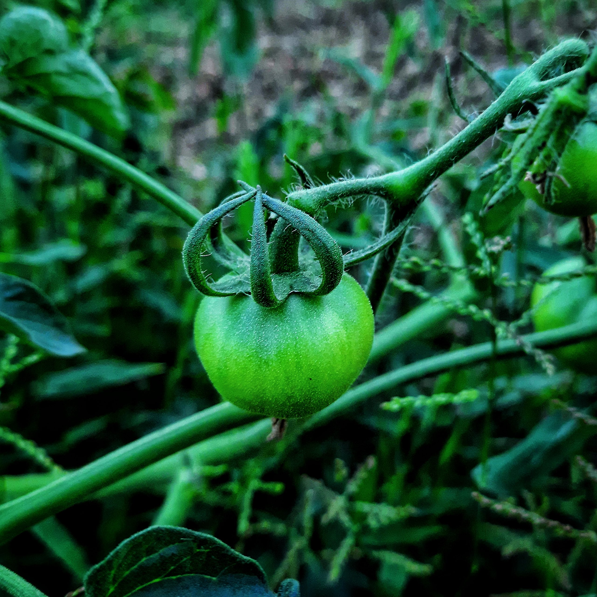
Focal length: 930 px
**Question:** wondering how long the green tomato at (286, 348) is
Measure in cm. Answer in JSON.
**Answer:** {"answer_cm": 3.0}

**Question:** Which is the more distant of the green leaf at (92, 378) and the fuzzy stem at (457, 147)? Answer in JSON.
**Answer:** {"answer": "green leaf"}

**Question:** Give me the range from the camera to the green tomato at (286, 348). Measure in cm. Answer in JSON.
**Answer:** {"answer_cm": 15.7}

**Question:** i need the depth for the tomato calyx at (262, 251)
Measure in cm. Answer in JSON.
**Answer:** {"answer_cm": 15.1}

